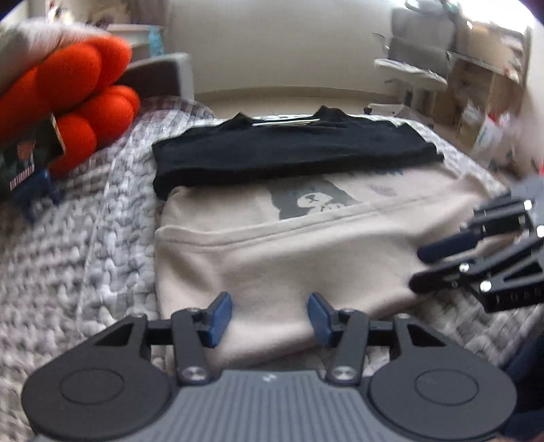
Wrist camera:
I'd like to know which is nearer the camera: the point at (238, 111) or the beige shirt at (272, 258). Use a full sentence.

For the point at (238, 111) versus the beige shirt at (272, 258), closer to the camera is the beige shirt at (272, 258).

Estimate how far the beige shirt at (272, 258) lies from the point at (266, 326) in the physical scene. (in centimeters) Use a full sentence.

distance from the point at (266, 326) to the beige shirt at (272, 258) is roughly 5 centimeters

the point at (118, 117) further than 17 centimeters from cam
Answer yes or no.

yes

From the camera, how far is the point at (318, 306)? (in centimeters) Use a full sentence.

The point at (318, 306) appears at a camera distance of 12 centimeters.

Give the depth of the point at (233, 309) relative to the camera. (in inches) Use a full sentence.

Looking through the camera, the point at (233, 309) is about 6 inches away.

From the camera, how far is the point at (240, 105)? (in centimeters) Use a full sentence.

The estimated depth of the point at (240, 105) from the camera is 172 centimeters.

